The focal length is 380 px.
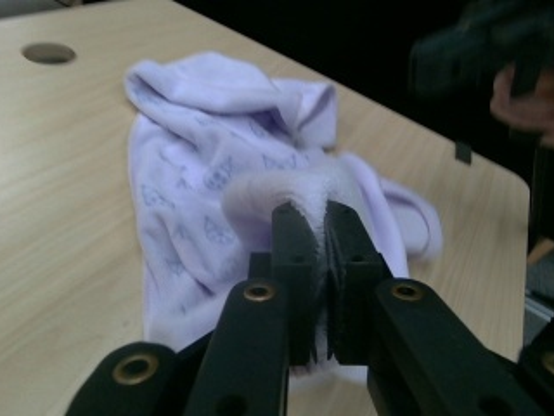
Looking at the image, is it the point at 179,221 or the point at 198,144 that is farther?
the point at 198,144

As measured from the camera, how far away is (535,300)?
1.243m

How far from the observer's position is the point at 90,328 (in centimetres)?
21.3

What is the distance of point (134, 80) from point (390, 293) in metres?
0.356

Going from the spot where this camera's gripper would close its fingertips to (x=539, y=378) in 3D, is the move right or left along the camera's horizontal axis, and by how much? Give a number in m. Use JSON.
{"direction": "right", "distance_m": 0.028}

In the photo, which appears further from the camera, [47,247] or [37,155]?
[37,155]

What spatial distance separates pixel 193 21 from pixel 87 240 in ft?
1.347

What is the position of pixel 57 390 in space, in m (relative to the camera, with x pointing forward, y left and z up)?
(0.188, 0.111, -0.092)

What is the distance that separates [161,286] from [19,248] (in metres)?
0.092

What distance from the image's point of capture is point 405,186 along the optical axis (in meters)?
0.386

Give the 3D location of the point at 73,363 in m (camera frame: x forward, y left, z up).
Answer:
(0.198, 0.108, -0.082)

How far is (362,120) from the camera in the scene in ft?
1.507

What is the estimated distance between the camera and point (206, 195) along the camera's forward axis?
29.1cm

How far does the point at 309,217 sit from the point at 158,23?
1.662 ft

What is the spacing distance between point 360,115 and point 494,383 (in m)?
0.446

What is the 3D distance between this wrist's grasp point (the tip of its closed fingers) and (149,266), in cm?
16.5

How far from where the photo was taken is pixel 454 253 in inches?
13.14

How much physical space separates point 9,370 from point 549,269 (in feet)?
5.392

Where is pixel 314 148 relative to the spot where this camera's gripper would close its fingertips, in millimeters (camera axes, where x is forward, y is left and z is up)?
(274, -29, 69)

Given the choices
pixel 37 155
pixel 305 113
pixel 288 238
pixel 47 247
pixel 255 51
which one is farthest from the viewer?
pixel 255 51

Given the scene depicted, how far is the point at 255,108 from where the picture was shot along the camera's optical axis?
0.340 m

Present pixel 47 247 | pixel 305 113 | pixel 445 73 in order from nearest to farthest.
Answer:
1. pixel 445 73
2. pixel 47 247
3. pixel 305 113

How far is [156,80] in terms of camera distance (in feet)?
1.173

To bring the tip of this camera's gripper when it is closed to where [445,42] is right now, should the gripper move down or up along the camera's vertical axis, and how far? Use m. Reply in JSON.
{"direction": "up", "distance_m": 0.102}

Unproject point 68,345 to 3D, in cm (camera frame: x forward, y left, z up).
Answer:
(20.3, 11.4, -7.5)

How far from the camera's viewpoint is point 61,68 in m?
0.380

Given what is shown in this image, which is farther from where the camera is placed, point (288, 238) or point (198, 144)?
point (198, 144)
